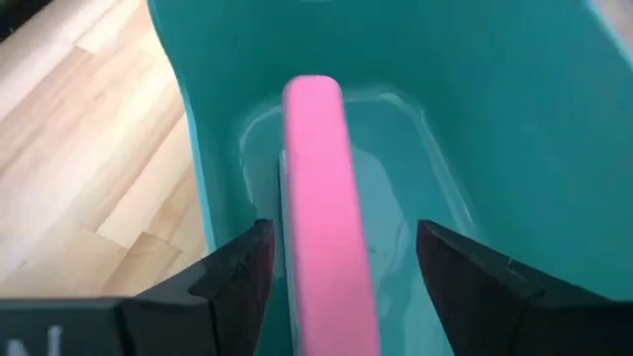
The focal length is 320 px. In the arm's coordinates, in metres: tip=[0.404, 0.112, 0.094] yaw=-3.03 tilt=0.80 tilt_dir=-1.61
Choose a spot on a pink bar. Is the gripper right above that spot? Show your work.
Pink bar: at (332, 273)
Spot straight below the gripper: (334, 253)
Gap right in the picture ≈ -0.001 m
Gap up in the picture ≈ -0.007 m
Picture right, in the arm's axes = (cos(yaw), sin(yaw)) = (cos(-3.03), sin(-3.03)) = (-0.994, -0.111)
Picture up, in the arm's axes = (-sin(yaw), cos(yaw)) = (0.111, -0.994)
Move = gap right × picture right + gap up × picture up = -0.001 × (-0.994, -0.111) + (-0.007) × (0.111, -0.994) = (0.000, 0.007) m
New position = tip + move = (0.404, 0.112) + (0.000, 0.007) = (0.404, 0.119) m
Length of the move = √(0.000² + 0.007²) = 0.007 m
Lined up (within 0.02 m)? 0.007 < 0.02, so yes
